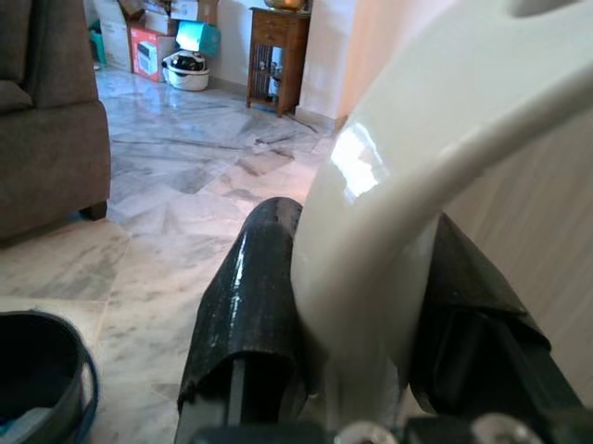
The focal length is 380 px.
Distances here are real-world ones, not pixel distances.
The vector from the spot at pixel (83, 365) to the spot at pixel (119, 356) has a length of 12 in.
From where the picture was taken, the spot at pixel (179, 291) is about 44 in away.
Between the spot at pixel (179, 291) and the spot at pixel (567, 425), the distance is 45 in.
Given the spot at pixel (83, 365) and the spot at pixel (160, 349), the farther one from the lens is the spot at pixel (160, 349).
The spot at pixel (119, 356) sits 36 in from the camera.
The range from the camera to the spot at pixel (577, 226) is 19 in.
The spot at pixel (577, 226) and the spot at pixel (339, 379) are 22 in apart.
